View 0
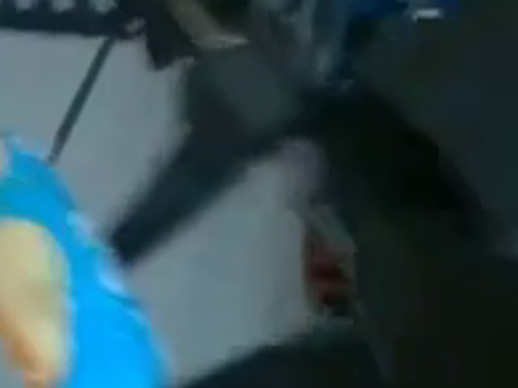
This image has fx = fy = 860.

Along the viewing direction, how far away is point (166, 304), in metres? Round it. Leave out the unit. 3.7
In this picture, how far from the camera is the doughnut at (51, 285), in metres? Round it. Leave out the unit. 0.2
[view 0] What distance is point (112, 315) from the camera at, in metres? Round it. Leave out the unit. 0.2
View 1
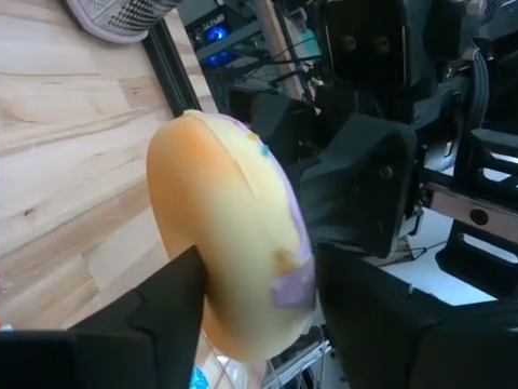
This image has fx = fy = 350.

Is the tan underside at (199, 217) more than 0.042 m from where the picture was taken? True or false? True
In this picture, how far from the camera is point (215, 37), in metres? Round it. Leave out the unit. 2.3
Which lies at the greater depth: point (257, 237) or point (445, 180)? point (445, 180)
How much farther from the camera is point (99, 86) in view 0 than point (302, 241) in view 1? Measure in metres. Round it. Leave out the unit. 2.8
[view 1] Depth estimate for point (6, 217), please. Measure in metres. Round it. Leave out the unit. 0.3
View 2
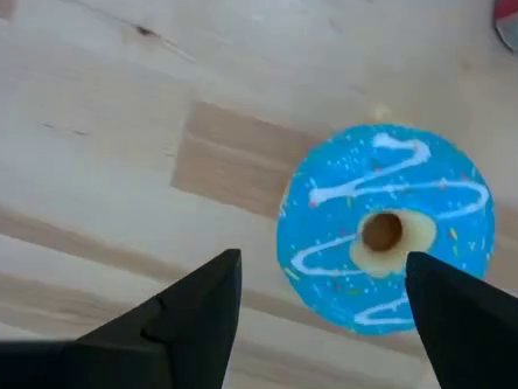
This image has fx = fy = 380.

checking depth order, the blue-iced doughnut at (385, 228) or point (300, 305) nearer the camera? blue-iced doughnut at (385, 228)
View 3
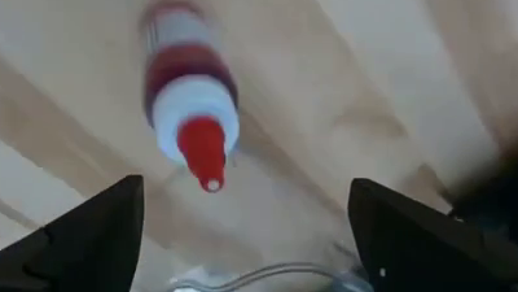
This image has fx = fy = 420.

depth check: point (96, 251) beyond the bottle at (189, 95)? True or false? False
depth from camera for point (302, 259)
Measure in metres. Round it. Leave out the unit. 0.3
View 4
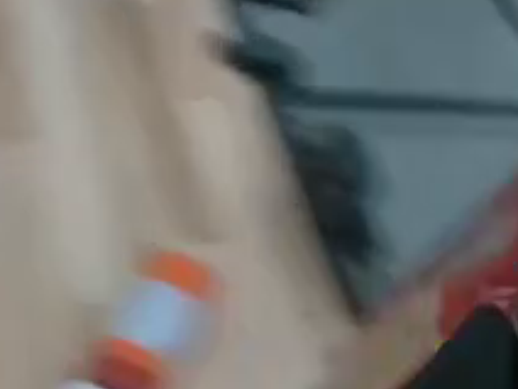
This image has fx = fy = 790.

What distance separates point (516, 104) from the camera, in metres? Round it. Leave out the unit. 2.3
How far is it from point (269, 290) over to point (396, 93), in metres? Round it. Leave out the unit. 1.7
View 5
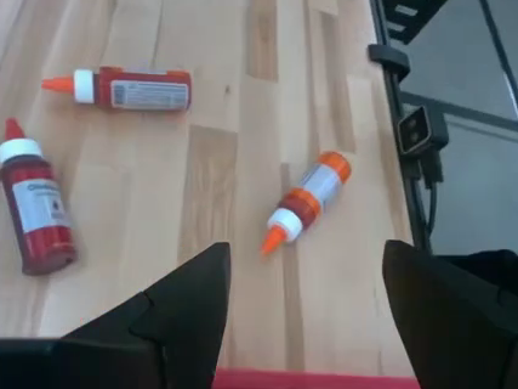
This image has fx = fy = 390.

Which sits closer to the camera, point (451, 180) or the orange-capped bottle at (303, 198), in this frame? orange-capped bottle at (303, 198)
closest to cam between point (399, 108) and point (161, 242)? point (161, 242)
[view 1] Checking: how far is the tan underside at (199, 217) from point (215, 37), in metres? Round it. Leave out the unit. 2.4
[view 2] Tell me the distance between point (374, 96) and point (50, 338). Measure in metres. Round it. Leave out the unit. 0.2
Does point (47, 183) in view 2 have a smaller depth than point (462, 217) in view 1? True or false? False
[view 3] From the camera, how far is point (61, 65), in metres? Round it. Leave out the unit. 0.2
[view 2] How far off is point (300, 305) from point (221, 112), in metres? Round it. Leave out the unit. 0.1
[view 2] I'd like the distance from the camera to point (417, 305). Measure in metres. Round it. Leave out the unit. 0.1
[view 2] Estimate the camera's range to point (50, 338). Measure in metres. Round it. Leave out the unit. 0.2
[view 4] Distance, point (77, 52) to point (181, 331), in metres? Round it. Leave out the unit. 0.2
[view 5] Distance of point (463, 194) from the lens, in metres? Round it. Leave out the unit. 1.7
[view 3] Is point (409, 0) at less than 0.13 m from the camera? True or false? False
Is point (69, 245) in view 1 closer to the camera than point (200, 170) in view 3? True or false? False
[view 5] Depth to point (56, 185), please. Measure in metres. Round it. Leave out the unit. 0.3
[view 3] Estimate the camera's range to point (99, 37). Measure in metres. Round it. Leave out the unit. 0.2
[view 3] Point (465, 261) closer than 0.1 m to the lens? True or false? True
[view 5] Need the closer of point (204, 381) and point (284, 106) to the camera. point (204, 381)
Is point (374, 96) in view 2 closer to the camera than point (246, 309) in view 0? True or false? True
